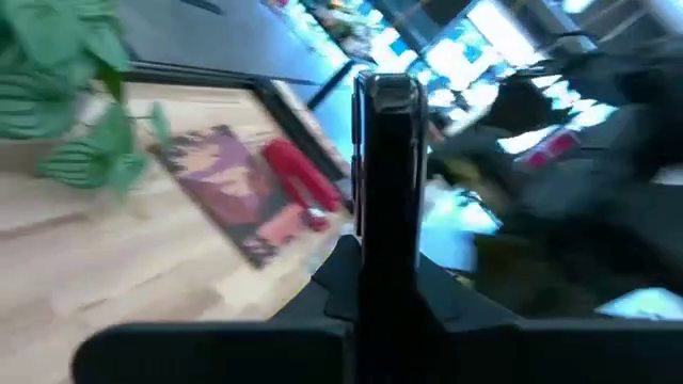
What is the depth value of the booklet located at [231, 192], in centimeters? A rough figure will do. About 51 cm.
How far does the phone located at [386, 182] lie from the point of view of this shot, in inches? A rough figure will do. About 3 in.
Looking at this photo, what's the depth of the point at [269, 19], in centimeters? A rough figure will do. About 437 cm.
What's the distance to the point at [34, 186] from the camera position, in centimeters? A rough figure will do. About 33 cm.
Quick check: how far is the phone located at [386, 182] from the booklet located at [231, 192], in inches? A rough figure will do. About 19 in.
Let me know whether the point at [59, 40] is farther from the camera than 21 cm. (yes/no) Yes.
